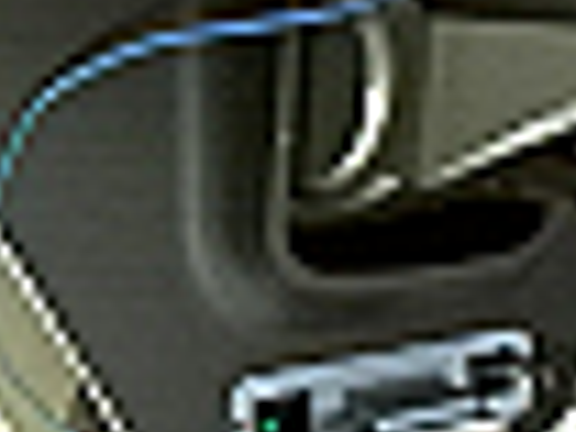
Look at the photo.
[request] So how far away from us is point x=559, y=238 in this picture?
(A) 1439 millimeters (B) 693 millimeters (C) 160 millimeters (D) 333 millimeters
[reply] B
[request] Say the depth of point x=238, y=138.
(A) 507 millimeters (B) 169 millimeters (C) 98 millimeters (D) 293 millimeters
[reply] A
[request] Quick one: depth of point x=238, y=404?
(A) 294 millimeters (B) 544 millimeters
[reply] B
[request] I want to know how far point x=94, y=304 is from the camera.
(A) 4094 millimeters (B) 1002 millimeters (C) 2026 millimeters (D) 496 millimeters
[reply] D
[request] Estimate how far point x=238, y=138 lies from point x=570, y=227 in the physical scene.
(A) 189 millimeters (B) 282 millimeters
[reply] B
